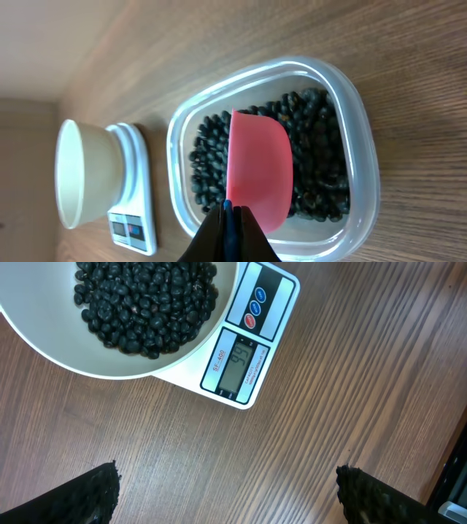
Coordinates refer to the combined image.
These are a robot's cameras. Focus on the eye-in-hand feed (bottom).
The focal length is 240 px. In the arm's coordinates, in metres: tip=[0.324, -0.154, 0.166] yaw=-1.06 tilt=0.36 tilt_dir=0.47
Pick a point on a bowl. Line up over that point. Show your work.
Bowl: at (44, 348)
Going straight down, the gripper lands at: (230, 408)
Error right in the picture ≈ -0.129 m
Error up in the picture ≈ 0.056 m
Picture right, in the arm's axes = (cos(yaw), sin(yaw)) = (cos(-1.06), sin(-1.06)) = (0.489, -0.872)
Picture up, in the arm's axes = (-sin(yaw), cos(yaw)) = (0.872, 0.489)
Move = error right × picture right + error up × picture up = -0.129 × (0.489, -0.872) + 0.056 × (0.872, 0.489) = (-0.014, 0.140) m
Goal = tip + move = (0.324, -0.154) + (-0.014, 0.140) = (0.310, -0.014) m
Length of the move = √((-0.014)² + 0.140²) = 0.141 m
Lined up before moving (within 0.02 m)? 0.141 ≥ 0.02, so no
